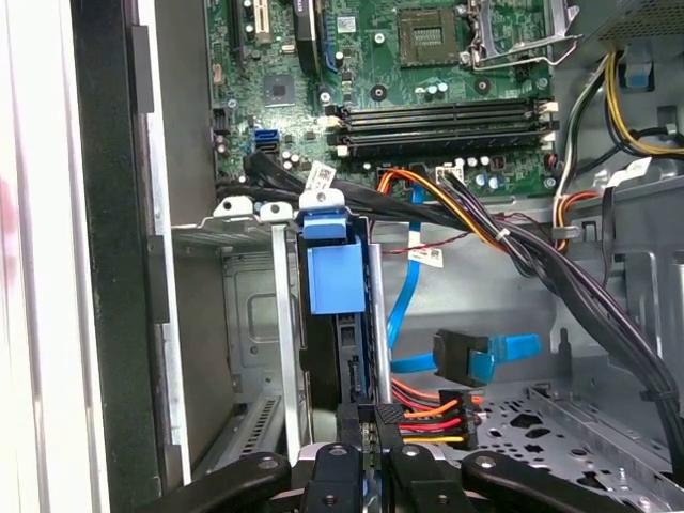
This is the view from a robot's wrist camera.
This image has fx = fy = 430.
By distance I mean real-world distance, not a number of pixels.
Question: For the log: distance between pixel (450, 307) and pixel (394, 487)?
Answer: approximately 23 centimetres

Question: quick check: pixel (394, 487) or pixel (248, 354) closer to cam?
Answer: pixel (394, 487)

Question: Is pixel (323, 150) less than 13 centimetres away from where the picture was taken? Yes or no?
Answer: no

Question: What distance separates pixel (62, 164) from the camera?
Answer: approximately 32 centimetres

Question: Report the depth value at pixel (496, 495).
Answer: approximately 10 centimetres

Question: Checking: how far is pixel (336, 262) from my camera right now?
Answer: approximately 16 centimetres

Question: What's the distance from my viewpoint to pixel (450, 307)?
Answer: approximately 32 centimetres

